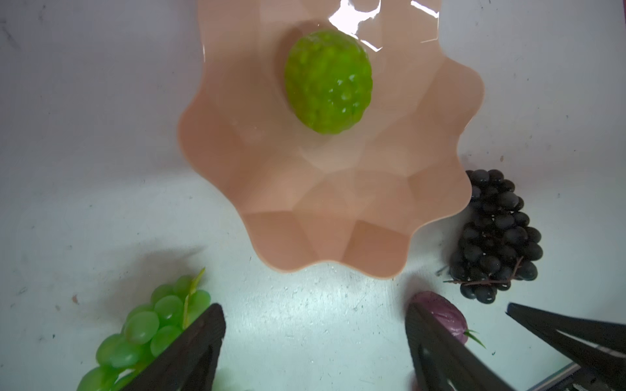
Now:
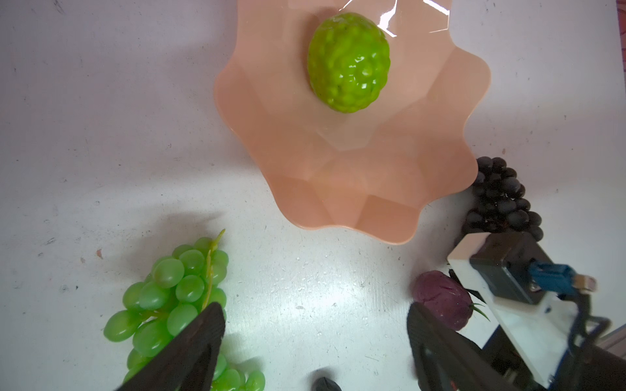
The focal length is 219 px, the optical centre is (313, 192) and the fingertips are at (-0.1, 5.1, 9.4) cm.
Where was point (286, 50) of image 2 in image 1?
[263, 68]
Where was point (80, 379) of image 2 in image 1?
out of view
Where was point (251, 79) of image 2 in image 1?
[222, 109]
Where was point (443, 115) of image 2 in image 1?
[435, 130]
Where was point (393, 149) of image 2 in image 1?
[383, 168]
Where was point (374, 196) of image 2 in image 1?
[363, 221]
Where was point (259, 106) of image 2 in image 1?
[233, 136]
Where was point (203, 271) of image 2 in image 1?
[180, 319]
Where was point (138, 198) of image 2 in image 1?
[113, 239]
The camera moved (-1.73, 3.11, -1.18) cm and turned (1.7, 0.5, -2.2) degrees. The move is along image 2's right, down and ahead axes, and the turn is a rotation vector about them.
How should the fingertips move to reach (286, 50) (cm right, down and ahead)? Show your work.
Same point in image 1: (263, 68)
Lens distortion: small, but non-square pixels can throw off triangulation
Depth ≈ 20.0 cm
Right of the camera ≈ -2.5 cm
Down from the camera ≈ -12.1 cm
Offset = (right, down, depth) - fingertips = (-2.5, -12.1, 20.0) - (-0.1, 5.1, 9.4) = (-2.4, -17.2, 10.6) cm
Between the fingers? no
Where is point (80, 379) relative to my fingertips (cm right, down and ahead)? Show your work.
Same point in image 1: out of view, so can't triangulate
Depth ≈ 18.5 cm
Right of the camera ≈ -19.8 cm
Down from the camera ≈ 14.8 cm
Offset = (right, down, depth) - fingertips = (-19.8, 14.8, 18.5) - (-0.1, 5.1, 9.4) = (-19.7, 9.7, 9.1) cm
Between the fingers? no
